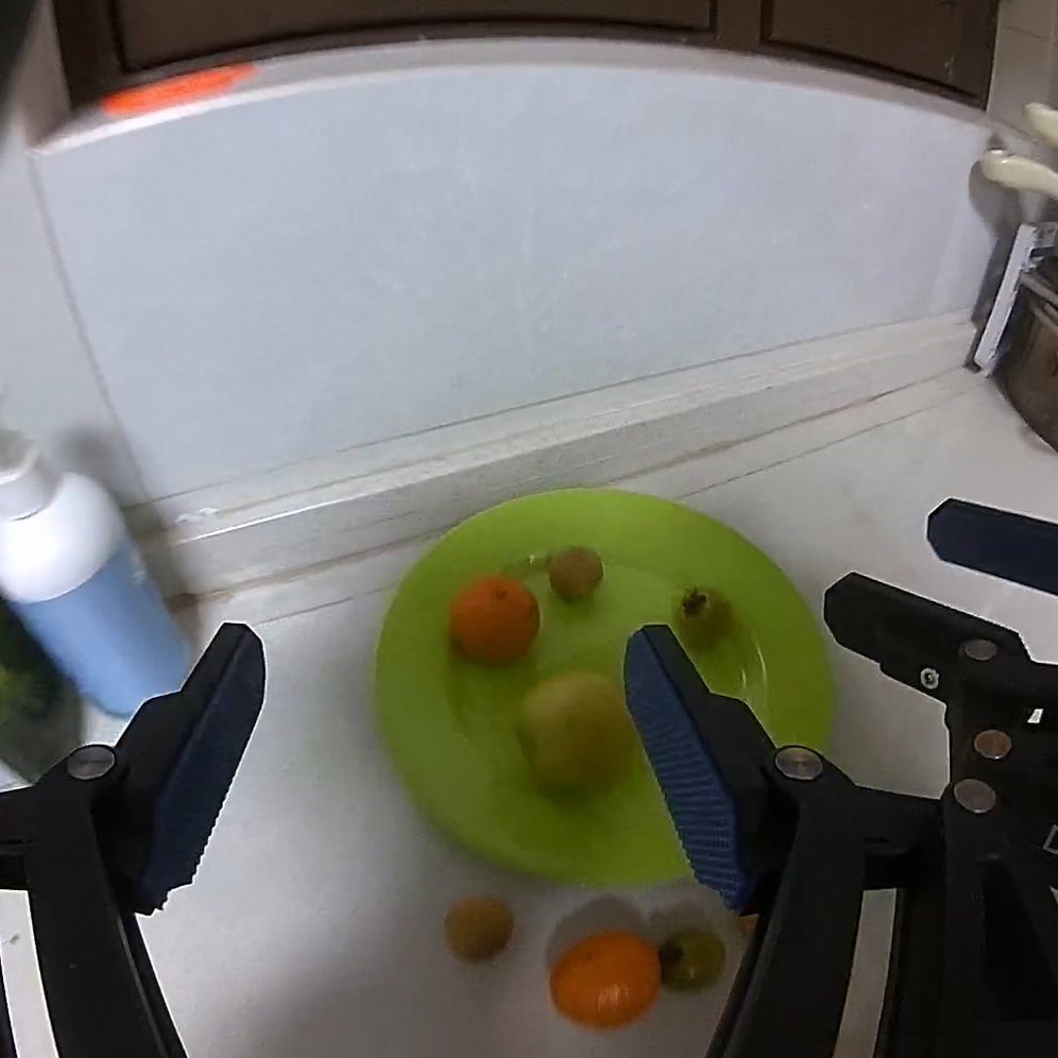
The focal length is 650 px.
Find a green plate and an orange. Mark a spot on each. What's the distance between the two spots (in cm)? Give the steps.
Green plate: pixel (448, 711), depth ≈ 28.3 cm
Orange: pixel (495, 610), depth ≈ 29.4 cm
Offset in the image plane ≈ 5.0 cm
Depth offset = 29.4 - 28.3 = 1.1 cm
Distance = sqrt(offset in the image plane^2 + depth offset^2) = sqrt(5.0^2 + 1.1^2) = 5.1 cm
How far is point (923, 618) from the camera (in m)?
0.111
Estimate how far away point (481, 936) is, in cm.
19.7
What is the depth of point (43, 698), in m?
0.249
